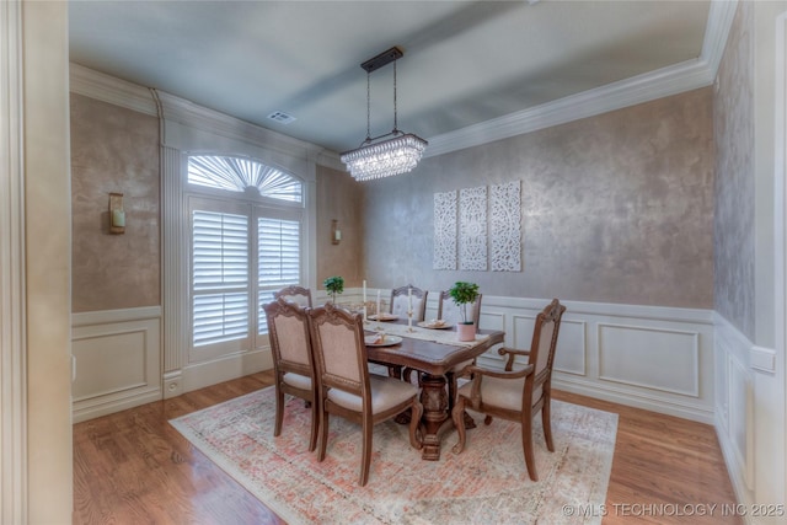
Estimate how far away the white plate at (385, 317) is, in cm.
345.3
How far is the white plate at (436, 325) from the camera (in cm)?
311.3
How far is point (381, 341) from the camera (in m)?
2.579
